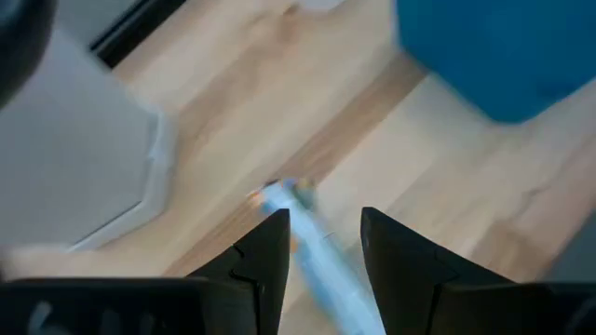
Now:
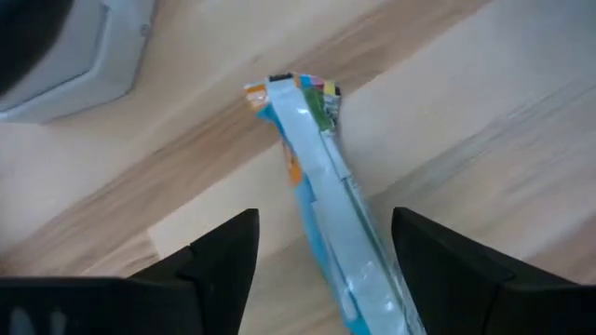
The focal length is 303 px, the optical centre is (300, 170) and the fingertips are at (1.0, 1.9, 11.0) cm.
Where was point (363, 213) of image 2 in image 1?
[344, 258]
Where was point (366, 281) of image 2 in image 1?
[355, 305]
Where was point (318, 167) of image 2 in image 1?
[308, 233]
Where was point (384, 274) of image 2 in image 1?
[364, 302]
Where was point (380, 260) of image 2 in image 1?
[360, 292]
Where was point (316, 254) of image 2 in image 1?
[317, 299]
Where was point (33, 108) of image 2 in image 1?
[96, 238]
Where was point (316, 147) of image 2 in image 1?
[304, 221]
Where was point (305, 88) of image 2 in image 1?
[289, 186]
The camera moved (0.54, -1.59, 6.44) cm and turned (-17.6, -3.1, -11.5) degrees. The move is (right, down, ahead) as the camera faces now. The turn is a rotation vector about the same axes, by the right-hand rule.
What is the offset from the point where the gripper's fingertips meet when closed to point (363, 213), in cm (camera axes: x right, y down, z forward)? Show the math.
Match in image 1: (344, 258)
Lens distortion: small
With the camera's turn undone = (344, 258) rotated by (17.6, 3.1, 11.5) degrees = (350, 172)
Parallax in y = 172 − 213 = -41 px
Pixels from centre = 172 − 170 = 2 px
Depth = (focal length × move down − pixels from centre × move ahead) / parallax = (303 × (-1.59) − 2 × 6.44) / (-41) = (-481.77 − 12.88) / (-41) = -494.65 / (-41) = 12.1 cm
Right of the camera = (x − centre x) × depth / focal length = (363 − 300) × 12.1 / 303 = 2.5 cm
Down from the camera = (y − centre y) × depth / focal length = (213 − 170) × 12.1 / 303 = 1.7 cm
From the fingertips = (right, down, depth) − fingertips = (2.5, 1.7, 12.1) − (1.0, 1.9, 11.0) = (1.5, -0.2, 1.1) cm
Is that point where the fingertips would close? maybe
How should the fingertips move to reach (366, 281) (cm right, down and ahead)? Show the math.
Match in image 1: (355, 305)
Lens distortion: small
With the camera's turn undone = (355, 305) rotated by (17.6, 3.1, 11.5) degrees = (350, 214)
Parallax in y = 214 − 281 = -67 px
Pixels from centre = 214 − 170 = 44 px
Depth = (focal length × move down − pixels from centre × move ahead) / parallax = (303 × (-1.59) − 44 × 6.44) / (-67) = (-481.77 − 283.36) / (-67) = -765.13 / (-67) = 11.4 cm
Right of the camera = (x − centre x) × depth / focal length = (366 − 300) × 11.4 / 303 = 2.5 cm
Down from the camera = (y − centre y) × depth / focal length = (281 − 170) × 11.4 / 303 = 4.2 cm
From the fingertips = (right, down, depth) − fingertips = (2.5, 4.2, 11.4) − (1.0, 1.9, 11.0) = (1.5, 2.3, 0.4) cm
Is that point where the fingertips would close? no
